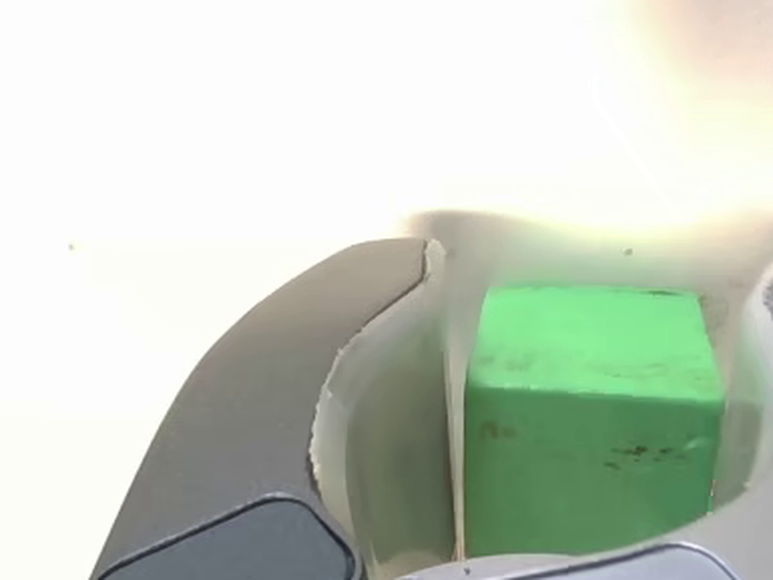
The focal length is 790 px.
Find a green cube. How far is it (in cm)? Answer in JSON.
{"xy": [593, 380], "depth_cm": 12.4}
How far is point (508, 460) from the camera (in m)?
0.127
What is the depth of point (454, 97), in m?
0.142
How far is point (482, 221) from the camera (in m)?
0.152
